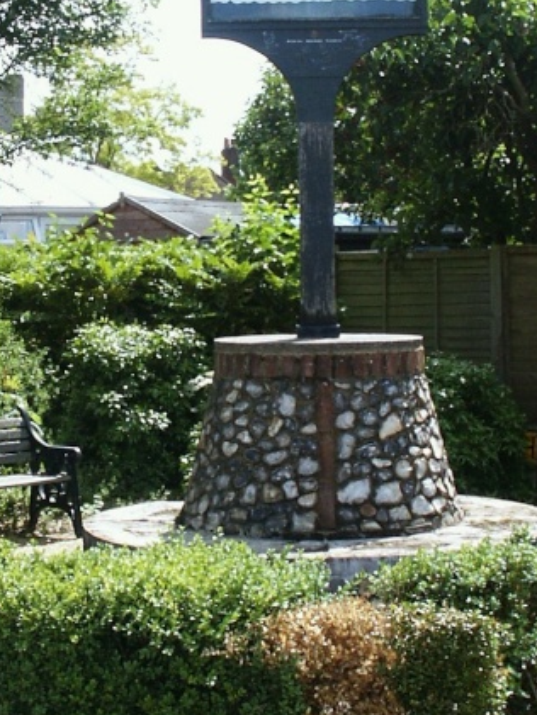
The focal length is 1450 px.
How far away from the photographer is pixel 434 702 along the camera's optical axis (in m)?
4.57

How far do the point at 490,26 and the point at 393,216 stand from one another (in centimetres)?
243

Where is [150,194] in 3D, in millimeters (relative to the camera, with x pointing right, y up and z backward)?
(-2431, 3360, -29880)

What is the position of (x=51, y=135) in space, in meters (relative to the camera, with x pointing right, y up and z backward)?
(-1.67, 1.71, -11.18)

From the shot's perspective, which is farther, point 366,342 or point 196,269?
point 196,269

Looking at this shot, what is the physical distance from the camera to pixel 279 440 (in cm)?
767

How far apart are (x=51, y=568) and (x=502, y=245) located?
8046 millimetres

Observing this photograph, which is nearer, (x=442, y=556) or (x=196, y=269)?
(x=442, y=556)

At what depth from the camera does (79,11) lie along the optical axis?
33.8ft

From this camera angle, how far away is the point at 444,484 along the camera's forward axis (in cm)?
806

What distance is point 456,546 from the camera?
7300 mm

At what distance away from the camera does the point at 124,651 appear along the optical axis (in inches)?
187

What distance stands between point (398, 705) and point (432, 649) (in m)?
0.21

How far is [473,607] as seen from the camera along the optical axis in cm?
504

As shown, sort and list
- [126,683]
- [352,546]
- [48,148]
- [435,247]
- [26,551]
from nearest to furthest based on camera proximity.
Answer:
1. [126,683]
2. [26,551]
3. [352,546]
4. [48,148]
5. [435,247]

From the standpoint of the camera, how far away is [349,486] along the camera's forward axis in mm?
7624

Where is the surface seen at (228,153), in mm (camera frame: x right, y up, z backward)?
(-1597, 8141, -57763)

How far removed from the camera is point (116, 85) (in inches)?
454

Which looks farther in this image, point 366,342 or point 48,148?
point 48,148

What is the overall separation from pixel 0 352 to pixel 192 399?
1.68 m

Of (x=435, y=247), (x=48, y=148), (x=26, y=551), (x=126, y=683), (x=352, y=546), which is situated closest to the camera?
(x=126, y=683)

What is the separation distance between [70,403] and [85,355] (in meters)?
0.42

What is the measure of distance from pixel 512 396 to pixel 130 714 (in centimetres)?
802
